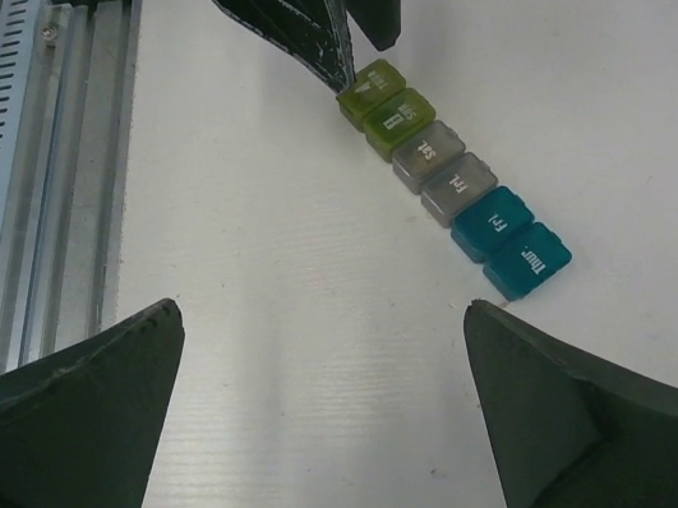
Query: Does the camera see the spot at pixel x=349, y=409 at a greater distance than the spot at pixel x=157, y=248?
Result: Nope.
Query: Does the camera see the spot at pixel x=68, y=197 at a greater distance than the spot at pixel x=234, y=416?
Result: Yep.
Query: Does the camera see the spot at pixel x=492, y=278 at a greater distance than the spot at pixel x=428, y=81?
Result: Nope.
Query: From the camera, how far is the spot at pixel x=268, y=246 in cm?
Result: Roughly 31.2cm.
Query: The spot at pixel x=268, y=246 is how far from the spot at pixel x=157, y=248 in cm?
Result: Roughly 7.3cm.
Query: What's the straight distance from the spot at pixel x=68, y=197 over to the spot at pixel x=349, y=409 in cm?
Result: Roughly 24.1cm.
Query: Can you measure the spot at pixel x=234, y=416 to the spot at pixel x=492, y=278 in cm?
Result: Roughly 16.5cm.
